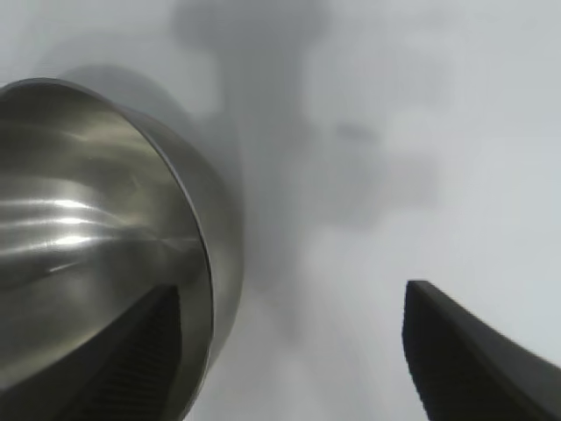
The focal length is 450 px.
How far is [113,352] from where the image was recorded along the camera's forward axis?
0.277 feet

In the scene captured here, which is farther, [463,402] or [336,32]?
[336,32]

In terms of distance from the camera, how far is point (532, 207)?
19.1 cm

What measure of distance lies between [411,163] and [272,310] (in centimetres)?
10.2

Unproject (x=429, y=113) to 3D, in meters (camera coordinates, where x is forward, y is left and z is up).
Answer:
(0.203, -0.066, 0.039)

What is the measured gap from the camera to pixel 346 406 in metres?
0.222

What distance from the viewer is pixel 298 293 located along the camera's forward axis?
0.229 m

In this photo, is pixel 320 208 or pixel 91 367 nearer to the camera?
pixel 91 367

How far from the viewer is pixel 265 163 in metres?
0.231

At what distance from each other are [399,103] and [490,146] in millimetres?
43

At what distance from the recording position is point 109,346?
0.284ft

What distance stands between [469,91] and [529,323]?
0.103m

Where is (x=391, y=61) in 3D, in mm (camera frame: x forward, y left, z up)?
(207, -49, 63)

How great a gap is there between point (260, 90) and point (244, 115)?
15 mm

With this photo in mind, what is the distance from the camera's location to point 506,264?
0.643ft

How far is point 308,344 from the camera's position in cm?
22.8

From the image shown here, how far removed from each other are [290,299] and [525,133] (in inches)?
5.19

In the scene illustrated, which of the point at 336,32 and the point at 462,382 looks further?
the point at 336,32

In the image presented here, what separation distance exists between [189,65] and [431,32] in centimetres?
12.2

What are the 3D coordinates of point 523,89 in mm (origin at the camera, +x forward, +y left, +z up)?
(190, -100, 46)

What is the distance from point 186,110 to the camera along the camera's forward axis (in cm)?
24.4
